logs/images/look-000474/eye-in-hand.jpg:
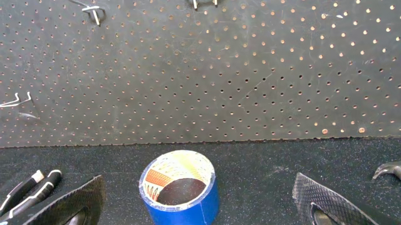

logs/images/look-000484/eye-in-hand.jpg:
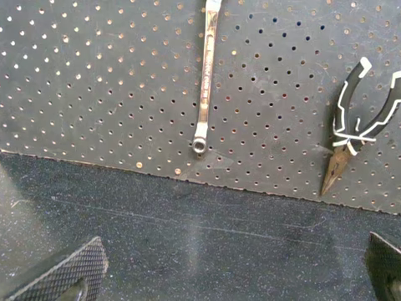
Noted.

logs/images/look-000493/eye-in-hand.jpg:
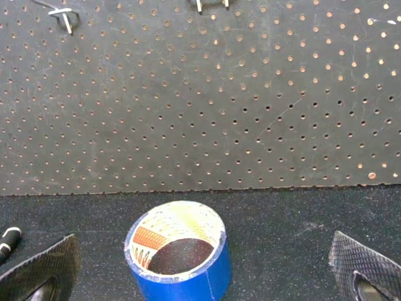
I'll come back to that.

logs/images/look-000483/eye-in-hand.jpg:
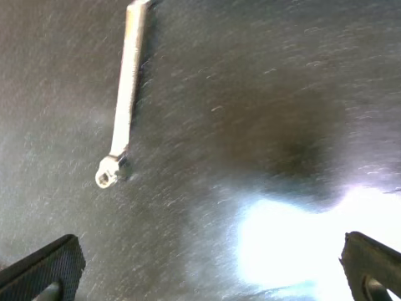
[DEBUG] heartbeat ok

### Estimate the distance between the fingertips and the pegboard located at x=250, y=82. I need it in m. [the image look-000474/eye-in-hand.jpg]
~0.233 metres

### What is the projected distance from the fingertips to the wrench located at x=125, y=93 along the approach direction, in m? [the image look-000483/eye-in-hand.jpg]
~0.170 metres

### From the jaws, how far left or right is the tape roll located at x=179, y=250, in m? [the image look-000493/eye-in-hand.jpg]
left: 0.029 metres

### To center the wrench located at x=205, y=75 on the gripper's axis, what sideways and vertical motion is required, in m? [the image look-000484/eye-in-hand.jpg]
left: 0.042 metres, up: 0.013 metres

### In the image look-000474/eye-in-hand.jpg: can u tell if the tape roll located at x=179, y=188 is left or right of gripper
left

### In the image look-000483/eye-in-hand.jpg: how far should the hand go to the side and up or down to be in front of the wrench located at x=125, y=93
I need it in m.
left: 0.084 metres, up: 0.011 metres

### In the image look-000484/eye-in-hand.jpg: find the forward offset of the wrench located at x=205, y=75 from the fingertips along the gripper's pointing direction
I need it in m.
~0.242 metres

